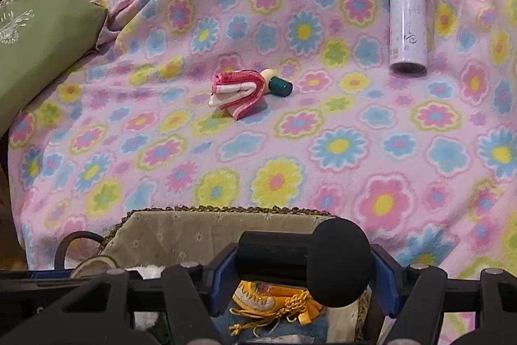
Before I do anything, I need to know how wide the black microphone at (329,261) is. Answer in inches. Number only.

0.9

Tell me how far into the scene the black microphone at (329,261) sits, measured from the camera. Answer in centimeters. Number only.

11.7

